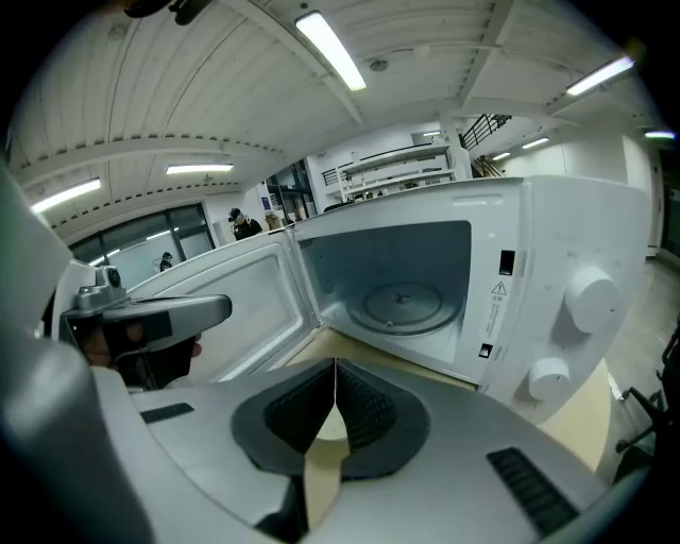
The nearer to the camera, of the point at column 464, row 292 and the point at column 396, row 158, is the point at column 464, row 292.
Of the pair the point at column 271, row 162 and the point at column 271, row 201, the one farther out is the point at column 271, row 201.
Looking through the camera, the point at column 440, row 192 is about 0.114 metres away.
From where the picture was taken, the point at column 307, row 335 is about 0.360 metres away.
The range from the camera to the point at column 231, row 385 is 0.058 metres.
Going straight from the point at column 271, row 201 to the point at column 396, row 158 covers 3.832 metres.
